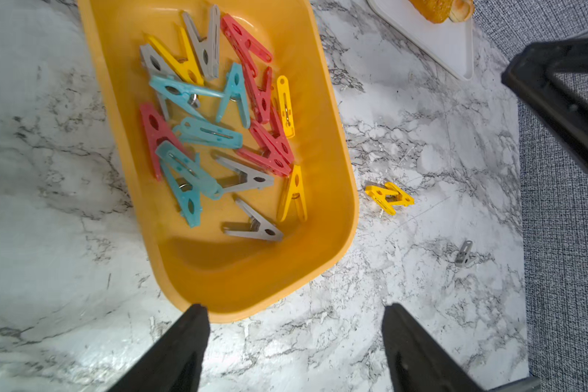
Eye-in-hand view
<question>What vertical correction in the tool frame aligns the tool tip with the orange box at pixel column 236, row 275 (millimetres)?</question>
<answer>73 millimetres down</answer>
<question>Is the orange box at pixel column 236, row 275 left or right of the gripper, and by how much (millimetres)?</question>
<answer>44 millimetres left</answer>
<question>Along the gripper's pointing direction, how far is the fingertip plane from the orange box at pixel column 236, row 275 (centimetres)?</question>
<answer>8.4 centimetres</answer>
